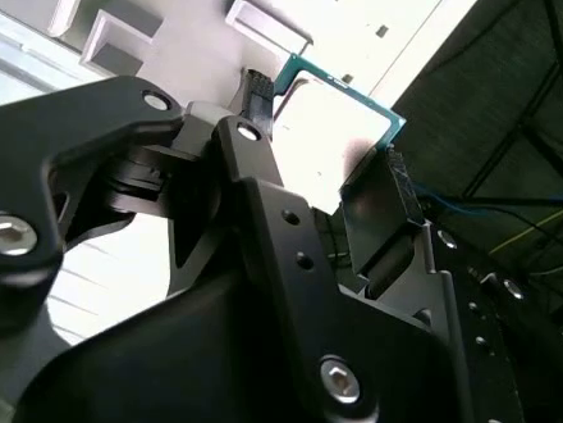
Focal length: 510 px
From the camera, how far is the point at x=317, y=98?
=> ~145 mm
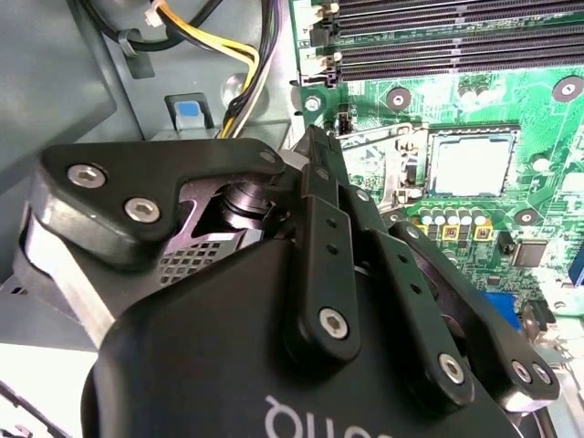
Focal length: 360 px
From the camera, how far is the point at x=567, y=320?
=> ~253 mm
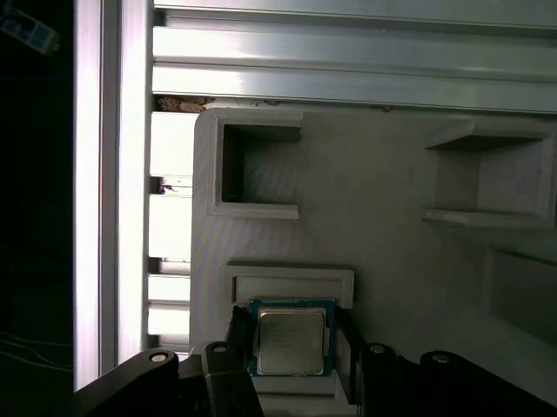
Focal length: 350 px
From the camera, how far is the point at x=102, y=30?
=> ~162 mm
